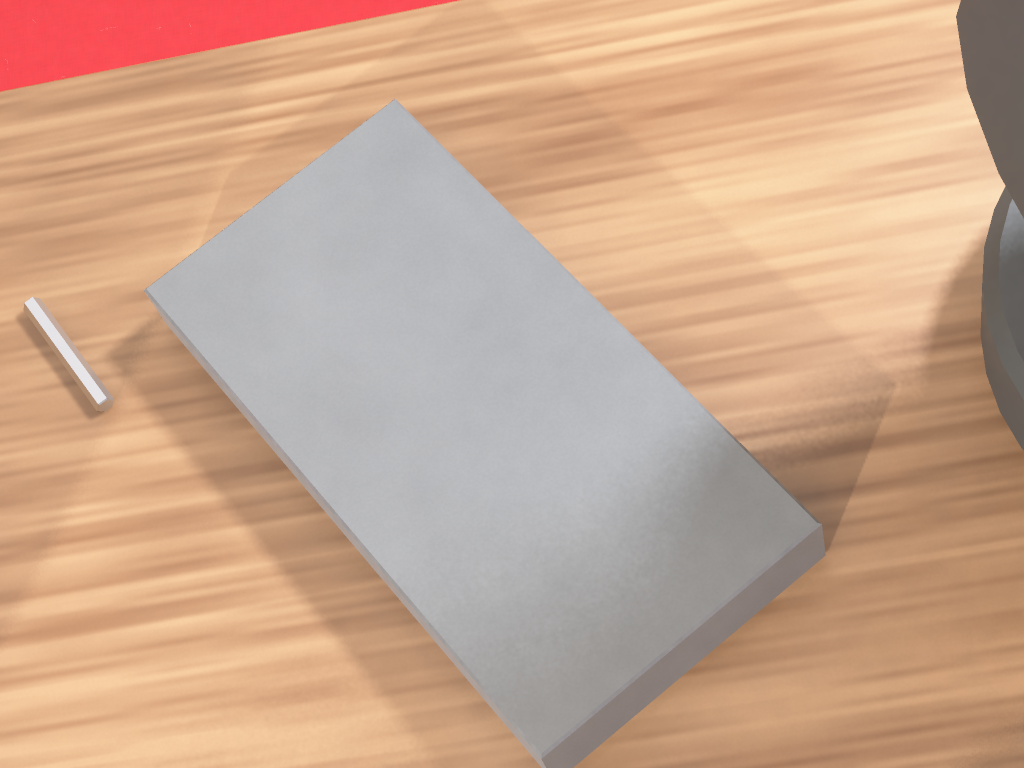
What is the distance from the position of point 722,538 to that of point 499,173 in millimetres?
146

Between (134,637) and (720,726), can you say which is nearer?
(720,726)

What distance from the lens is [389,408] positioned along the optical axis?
566mm

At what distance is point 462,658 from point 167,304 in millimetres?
140

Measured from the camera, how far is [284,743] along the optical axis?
55.2 centimetres

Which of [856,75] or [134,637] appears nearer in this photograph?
[134,637]

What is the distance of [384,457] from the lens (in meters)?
0.559

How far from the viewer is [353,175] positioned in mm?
602

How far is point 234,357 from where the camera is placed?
582 millimetres

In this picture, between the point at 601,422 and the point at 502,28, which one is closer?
the point at 601,422

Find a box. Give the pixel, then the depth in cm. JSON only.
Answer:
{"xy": [487, 435], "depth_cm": 55.7}

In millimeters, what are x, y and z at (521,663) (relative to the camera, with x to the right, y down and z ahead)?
(2, 70, 526)

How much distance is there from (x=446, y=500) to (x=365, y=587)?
3.7 cm

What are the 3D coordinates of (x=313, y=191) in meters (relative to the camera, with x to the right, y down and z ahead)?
(-0.057, -0.055, 0.602)

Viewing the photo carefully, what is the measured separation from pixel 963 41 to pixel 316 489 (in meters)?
0.204

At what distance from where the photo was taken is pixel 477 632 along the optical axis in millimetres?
532

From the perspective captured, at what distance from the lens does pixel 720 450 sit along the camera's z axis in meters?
0.543

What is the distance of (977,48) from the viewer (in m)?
0.466
